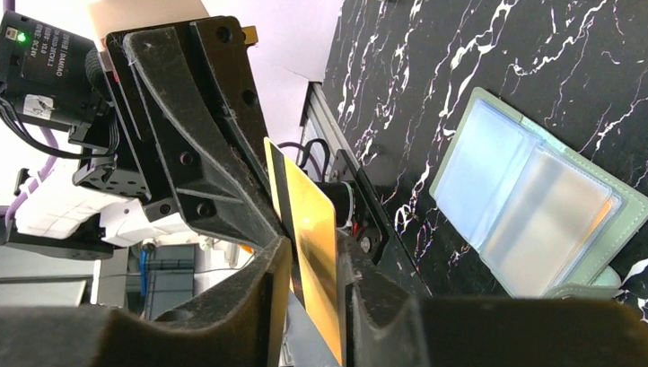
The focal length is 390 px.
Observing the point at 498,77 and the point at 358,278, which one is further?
the point at 498,77

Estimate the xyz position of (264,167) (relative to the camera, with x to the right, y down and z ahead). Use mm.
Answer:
(-27, -7, 176)

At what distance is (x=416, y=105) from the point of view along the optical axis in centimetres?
40.1

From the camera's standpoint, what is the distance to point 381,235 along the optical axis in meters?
0.45

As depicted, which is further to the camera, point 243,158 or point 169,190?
point 169,190

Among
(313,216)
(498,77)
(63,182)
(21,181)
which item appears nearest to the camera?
(313,216)

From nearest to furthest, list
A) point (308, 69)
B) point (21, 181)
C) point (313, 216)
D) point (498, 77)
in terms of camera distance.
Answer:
1. point (313, 216)
2. point (498, 77)
3. point (21, 181)
4. point (308, 69)

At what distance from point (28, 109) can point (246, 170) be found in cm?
15.3

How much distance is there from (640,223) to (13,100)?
0.34m

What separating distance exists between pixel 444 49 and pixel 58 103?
12.05 inches

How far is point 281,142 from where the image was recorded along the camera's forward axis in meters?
0.82

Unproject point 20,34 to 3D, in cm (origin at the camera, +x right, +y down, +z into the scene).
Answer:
(-16.5, -8.1, 21.5)

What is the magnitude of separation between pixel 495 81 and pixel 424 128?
0.318ft

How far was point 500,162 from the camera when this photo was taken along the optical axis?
0.27 meters

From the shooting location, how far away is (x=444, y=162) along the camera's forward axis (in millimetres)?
340

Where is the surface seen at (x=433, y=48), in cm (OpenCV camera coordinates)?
(10.6, -13.0, 37.7)

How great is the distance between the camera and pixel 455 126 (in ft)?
1.11

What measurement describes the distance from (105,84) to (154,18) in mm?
72

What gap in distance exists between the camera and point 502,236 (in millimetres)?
270

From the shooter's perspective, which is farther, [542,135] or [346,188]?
[346,188]

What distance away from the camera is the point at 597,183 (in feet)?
0.69

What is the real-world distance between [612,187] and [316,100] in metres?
0.59

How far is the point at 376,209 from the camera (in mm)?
476
